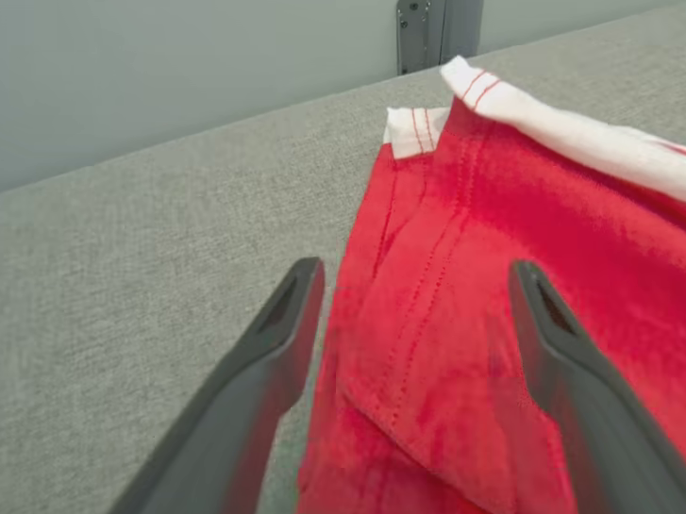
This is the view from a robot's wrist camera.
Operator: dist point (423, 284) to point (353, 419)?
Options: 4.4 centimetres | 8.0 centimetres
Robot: 4.4 centimetres
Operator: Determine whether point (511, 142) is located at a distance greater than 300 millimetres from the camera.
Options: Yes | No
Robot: No
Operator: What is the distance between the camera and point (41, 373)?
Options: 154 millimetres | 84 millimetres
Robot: 154 millimetres
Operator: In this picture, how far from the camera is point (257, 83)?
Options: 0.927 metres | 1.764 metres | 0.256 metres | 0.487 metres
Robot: 0.487 metres
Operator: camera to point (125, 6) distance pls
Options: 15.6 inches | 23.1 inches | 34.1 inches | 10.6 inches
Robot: 15.6 inches
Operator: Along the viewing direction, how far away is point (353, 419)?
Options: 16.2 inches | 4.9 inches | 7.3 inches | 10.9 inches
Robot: 4.9 inches
